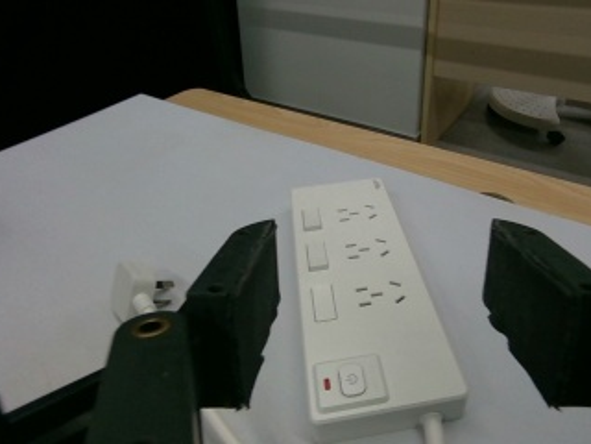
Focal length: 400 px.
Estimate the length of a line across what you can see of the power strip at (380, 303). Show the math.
Real size ≈ 8.4 cm
Edge pixels: (301, 317), (428, 296)
Size in pixels = √((428 − 301)² + (317 − 296)²) = 129 px
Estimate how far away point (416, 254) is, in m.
0.328
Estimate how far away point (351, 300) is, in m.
0.263
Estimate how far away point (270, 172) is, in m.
0.433
